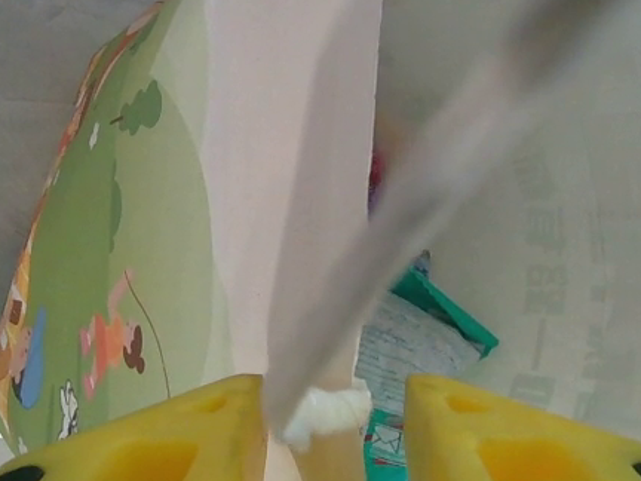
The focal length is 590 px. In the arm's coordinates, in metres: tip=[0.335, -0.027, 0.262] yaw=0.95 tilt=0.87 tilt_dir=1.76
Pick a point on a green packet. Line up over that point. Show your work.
Green packet: at (417, 315)
Spot straight below the gripper: (336, 405)
Error right in the picture ≈ 0.113 m
Error up in the picture ≈ 0.001 m
Picture right, in the arm's axes = (cos(yaw), sin(yaw)) = (cos(0.95), sin(0.95)) = (0.582, 0.813)
Picture up, in the arm's axes = (-sin(yaw), cos(yaw)) = (-0.813, 0.582)
Move = error right * picture right + error up * picture up = 0.113 * (0.582, 0.813) + 0.001 * (-0.813, 0.582) = (0.065, 0.092) m
New position = tip + move = (0.335, -0.027) + (0.065, 0.092) = (0.400, 0.065) m
Length of the move = sqrt(0.065^2 + 0.092^2) = 0.113 m
Lined up before moving (within 0.02 m)? 0.113 >= 0.02, so no
